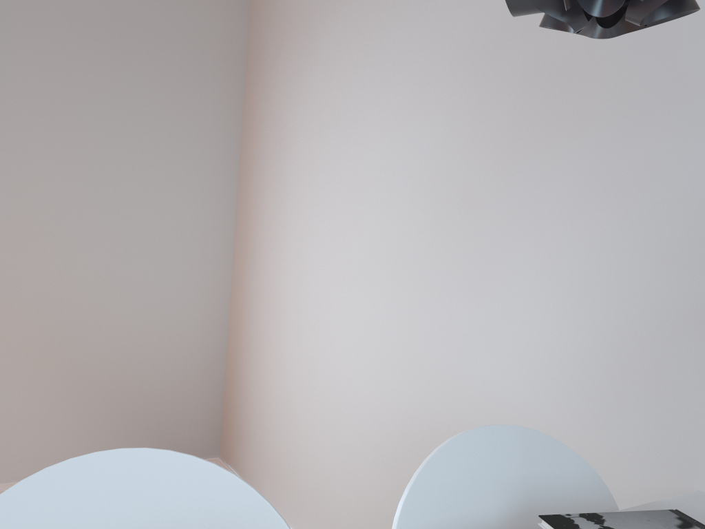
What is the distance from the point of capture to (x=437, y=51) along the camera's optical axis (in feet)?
5.48

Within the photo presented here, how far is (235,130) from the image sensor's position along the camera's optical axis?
9.52 feet

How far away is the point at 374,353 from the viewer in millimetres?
1858

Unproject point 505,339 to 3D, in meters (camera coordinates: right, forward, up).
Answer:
(0.39, 1.40, -0.19)

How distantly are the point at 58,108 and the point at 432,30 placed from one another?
5.34ft

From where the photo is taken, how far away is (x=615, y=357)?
1.16 meters

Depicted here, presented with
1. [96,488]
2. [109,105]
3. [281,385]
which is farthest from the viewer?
[109,105]

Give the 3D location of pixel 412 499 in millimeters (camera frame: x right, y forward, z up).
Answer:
(105, 824, -327)

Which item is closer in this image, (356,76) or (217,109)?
(356,76)

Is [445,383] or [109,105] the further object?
[109,105]

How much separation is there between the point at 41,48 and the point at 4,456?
65.5 inches

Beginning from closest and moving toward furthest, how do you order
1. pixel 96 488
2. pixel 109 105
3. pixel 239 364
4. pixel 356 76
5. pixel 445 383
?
1. pixel 96 488
2. pixel 445 383
3. pixel 356 76
4. pixel 109 105
5. pixel 239 364

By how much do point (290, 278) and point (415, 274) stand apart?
78 centimetres

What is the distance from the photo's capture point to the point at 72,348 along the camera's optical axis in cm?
259

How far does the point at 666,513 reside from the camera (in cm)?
79

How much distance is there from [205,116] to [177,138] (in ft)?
0.56

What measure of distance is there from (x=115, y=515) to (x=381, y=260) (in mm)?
1247

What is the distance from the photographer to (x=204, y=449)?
291 cm

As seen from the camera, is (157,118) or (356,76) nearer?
(356,76)

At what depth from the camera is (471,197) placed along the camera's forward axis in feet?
5.00

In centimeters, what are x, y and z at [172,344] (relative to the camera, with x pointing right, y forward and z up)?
(-74, 281, -40)

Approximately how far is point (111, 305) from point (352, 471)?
53.0 inches

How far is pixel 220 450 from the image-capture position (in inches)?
116
